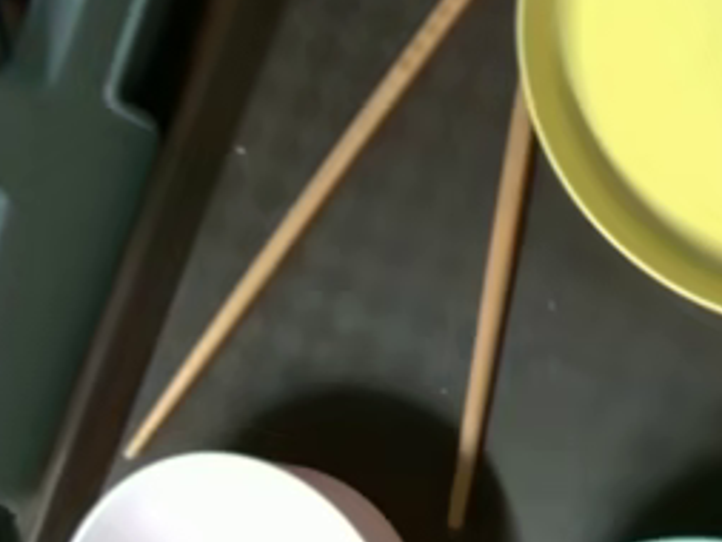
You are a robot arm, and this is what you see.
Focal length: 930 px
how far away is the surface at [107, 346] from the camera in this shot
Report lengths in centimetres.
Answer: about 35 centimetres
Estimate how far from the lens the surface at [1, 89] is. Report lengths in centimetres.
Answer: about 28 centimetres
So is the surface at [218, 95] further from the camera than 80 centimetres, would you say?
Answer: no
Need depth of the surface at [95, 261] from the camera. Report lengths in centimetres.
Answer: about 34 centimetres
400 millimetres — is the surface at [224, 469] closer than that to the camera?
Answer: yes
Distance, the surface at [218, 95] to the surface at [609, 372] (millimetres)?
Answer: about 168 millimetres
